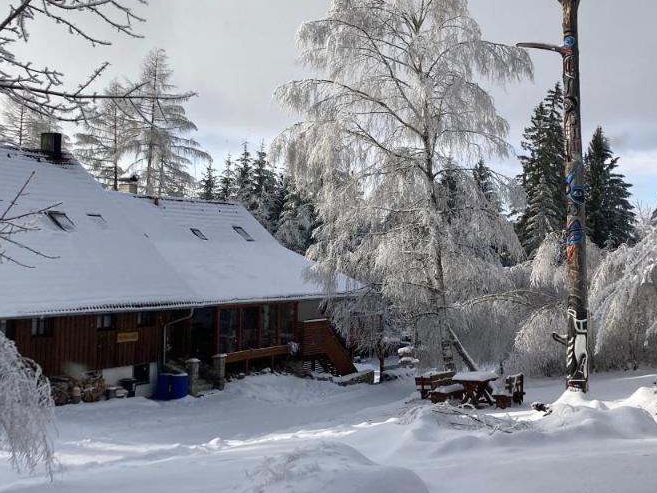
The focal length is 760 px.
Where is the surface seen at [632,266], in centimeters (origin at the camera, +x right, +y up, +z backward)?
(254, -16, -652)

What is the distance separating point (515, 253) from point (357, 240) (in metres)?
3.64

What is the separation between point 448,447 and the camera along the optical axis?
8.76 metres

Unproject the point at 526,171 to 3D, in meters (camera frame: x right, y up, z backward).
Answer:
(10.50, 4.03, -40.77)

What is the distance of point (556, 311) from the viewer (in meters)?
17.5

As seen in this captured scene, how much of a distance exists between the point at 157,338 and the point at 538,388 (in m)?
10.1

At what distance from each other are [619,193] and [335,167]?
2808 centimetres

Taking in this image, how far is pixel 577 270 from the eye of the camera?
40.8 feet

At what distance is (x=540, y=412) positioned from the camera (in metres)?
11.5

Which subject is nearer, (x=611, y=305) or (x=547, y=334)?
(x=611, y=305)

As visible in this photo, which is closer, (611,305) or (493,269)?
(611,305)

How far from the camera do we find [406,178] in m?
17.5

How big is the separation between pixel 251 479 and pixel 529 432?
4.02m

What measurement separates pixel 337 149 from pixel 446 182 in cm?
279

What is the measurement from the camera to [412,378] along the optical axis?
25.6 meters

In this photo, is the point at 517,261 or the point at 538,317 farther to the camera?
the point at 517,261

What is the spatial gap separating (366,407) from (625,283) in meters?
13.9

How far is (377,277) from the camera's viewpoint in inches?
708

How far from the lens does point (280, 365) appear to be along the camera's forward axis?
1006 inches

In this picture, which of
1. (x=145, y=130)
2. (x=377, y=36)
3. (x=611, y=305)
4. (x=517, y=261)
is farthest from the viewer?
(x=145, y=130)

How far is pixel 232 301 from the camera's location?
73.3 ft

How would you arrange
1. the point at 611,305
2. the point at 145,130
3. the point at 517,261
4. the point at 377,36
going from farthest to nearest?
the point at 145,130 → the point at 517,261 → the point at 377,36 → the point at 611,305

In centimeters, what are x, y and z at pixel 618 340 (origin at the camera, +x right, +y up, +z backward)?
(762, -244, -2058)
